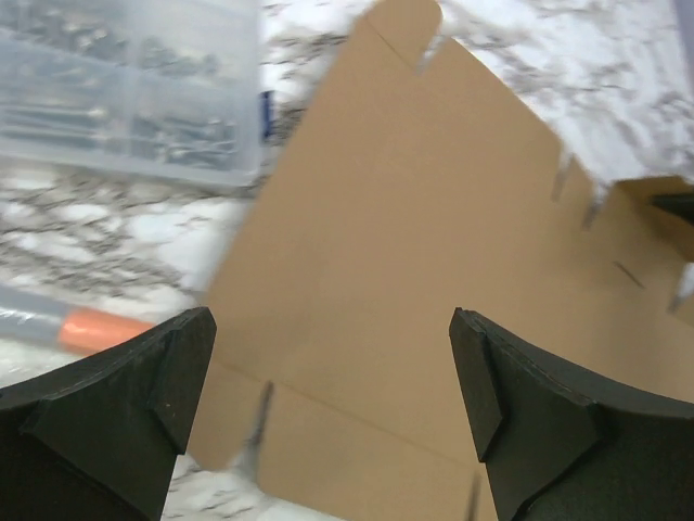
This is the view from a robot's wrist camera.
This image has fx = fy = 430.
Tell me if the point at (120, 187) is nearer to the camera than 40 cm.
Yep.
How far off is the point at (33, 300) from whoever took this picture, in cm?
20.8
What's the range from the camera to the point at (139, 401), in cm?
10.1
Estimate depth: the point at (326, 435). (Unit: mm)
276
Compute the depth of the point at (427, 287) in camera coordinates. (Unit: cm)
33.1
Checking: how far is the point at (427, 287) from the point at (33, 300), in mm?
250
